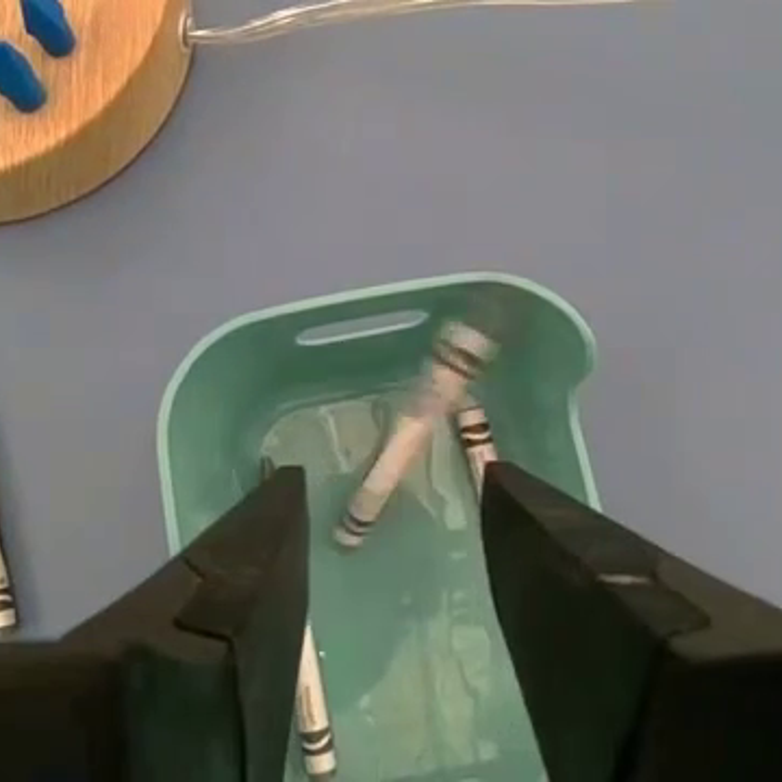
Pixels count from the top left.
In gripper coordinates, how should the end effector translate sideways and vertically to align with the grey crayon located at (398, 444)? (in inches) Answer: right: 0.4 in; down: 1.4 in
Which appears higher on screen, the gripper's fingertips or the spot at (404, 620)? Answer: the gripper's fingertips
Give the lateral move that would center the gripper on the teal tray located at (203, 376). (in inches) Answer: left: 1.6 in
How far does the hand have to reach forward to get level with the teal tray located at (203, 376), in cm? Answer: around 7.1 cm
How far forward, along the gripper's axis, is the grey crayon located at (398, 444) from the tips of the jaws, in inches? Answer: around 3.9 in
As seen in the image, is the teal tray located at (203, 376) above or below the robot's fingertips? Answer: above
